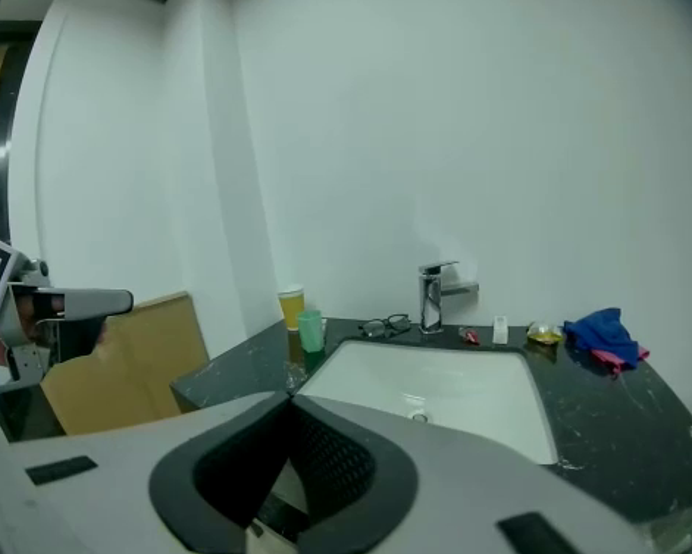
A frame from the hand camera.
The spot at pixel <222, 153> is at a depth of 60 cm.
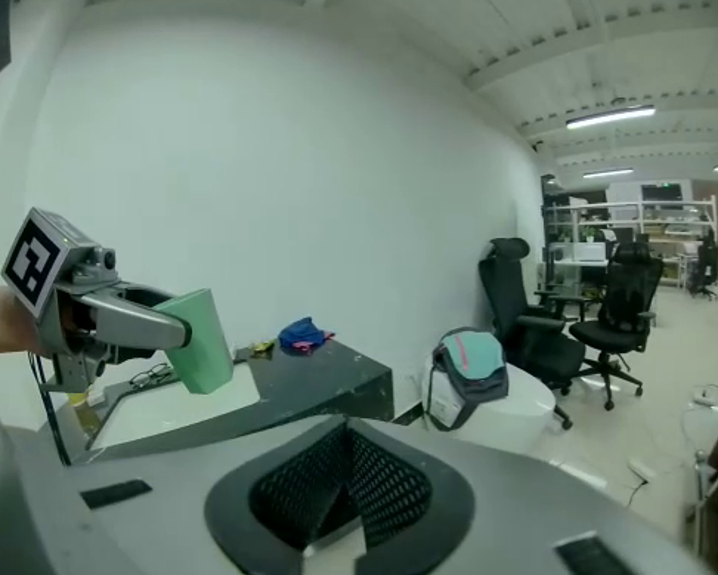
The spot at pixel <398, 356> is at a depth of 123 cm.
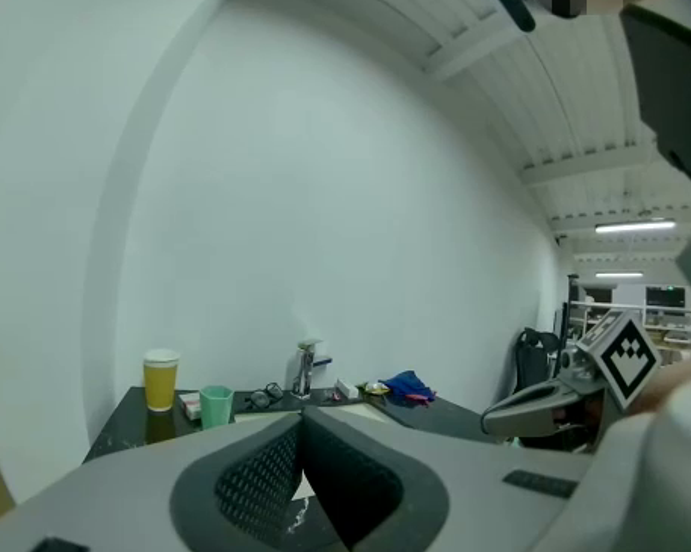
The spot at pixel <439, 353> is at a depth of 115 cm.
